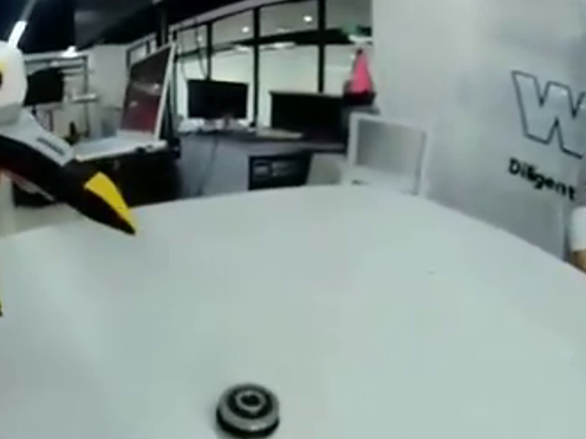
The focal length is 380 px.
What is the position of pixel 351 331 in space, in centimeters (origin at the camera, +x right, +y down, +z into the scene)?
(6.2, 11.0, 36.6)

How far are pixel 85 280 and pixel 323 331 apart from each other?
278 mm

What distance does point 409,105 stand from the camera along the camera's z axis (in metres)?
2.52

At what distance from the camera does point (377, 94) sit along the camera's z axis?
8.567 ft

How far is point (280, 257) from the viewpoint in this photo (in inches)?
20.62

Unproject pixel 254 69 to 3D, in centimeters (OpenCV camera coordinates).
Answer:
(-35.6, -177.6, 417.7)

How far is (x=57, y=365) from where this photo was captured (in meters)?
0.24

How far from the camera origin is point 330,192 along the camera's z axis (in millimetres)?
1024

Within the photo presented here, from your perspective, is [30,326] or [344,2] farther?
[344,2]

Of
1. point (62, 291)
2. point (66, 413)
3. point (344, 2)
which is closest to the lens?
point (66, 413)

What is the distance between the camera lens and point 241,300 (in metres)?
0.40

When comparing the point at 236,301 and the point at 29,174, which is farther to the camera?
the point at 236,301

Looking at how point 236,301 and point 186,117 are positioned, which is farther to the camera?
point 186,117

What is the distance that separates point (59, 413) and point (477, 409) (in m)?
0.34

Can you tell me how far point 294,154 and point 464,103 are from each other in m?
1.26

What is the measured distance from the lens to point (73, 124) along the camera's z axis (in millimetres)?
3859

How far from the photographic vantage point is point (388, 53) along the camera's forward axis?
8.265 feet

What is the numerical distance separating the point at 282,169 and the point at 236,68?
2512mm

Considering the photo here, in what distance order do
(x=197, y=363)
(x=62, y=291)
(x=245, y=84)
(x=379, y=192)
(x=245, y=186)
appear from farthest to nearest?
(x=245, y=84) → (x=245, y=186) → (x=379, y=192) → (x=62, y=291) → (x=197, y=363)

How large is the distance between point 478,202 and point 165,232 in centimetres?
236.1

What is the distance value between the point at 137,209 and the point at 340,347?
506 mm

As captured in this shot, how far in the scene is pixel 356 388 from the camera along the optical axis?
282 mm

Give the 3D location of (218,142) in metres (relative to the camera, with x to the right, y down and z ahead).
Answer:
(-0.450, -0.500, 2.336)
